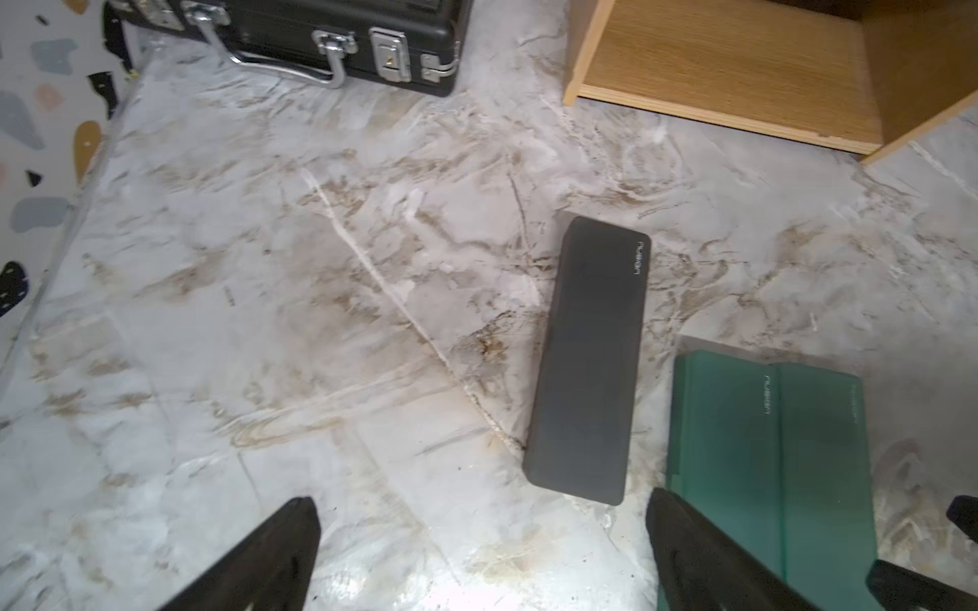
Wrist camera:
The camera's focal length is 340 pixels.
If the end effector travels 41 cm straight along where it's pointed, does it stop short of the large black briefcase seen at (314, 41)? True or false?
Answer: False
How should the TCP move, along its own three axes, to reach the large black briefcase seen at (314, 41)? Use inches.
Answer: Left: 5.4 in, up: 5.9 in, forward: 11.2 in
